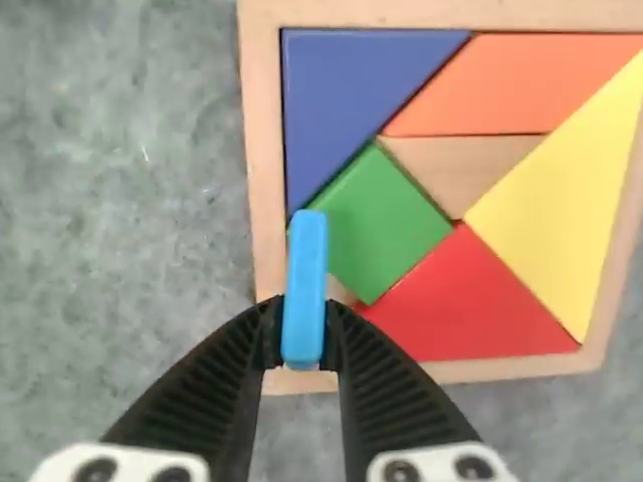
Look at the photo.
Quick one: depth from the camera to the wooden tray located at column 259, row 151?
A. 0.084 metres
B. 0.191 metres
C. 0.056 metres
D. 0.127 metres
D.
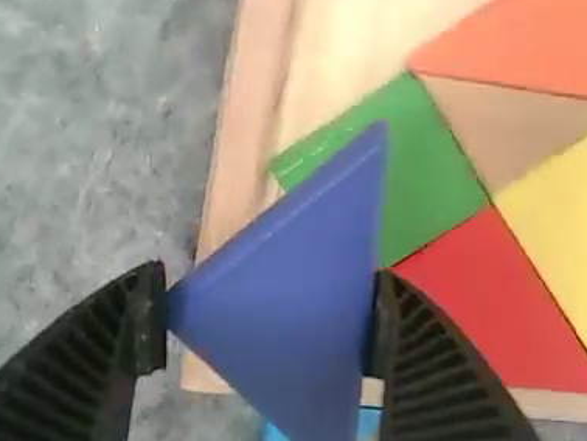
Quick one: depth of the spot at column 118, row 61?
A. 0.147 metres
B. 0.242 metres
A.
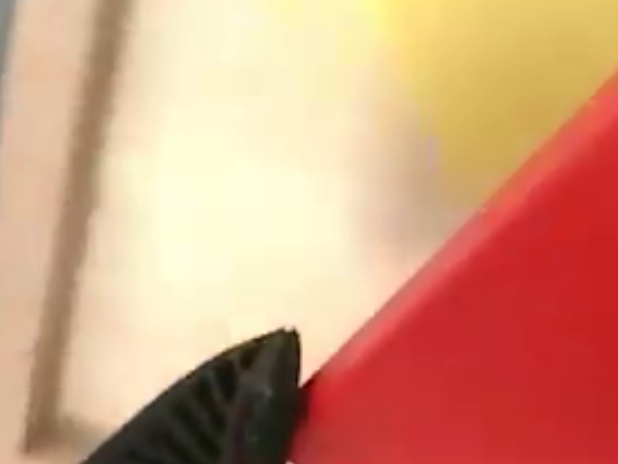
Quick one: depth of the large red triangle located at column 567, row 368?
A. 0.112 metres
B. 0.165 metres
A.
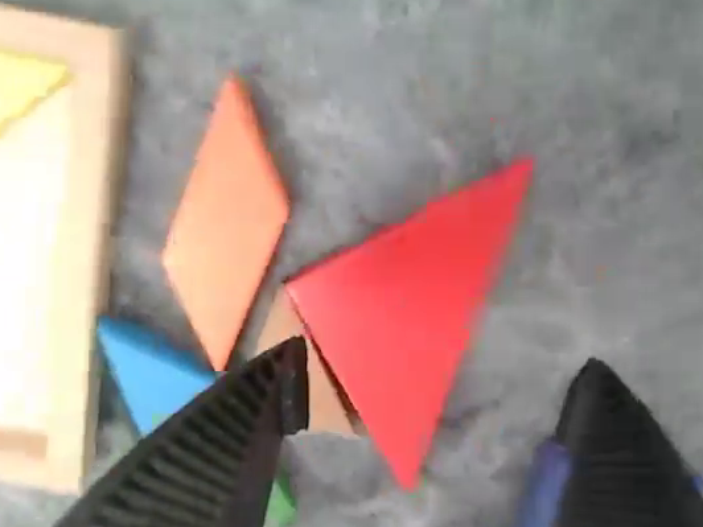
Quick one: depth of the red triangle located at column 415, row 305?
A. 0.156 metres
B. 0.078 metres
A.
